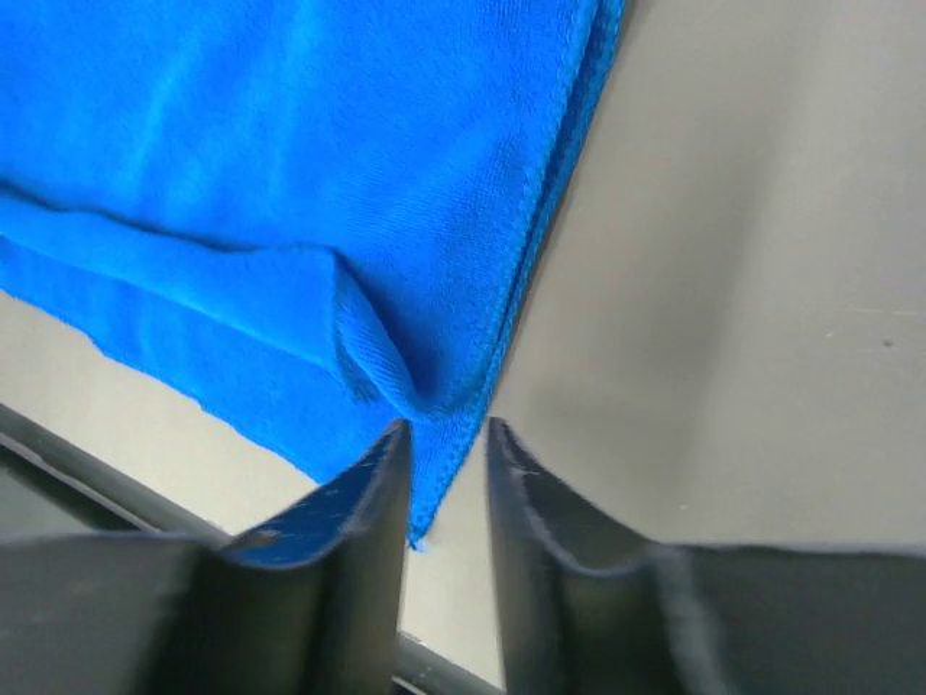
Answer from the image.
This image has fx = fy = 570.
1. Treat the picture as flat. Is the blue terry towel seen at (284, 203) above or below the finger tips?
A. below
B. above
B.
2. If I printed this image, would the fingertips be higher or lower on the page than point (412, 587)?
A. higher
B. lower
A.
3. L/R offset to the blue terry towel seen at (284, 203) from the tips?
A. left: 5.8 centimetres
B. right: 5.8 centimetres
A.
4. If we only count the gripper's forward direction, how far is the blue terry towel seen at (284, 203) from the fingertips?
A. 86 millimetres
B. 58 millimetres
A.
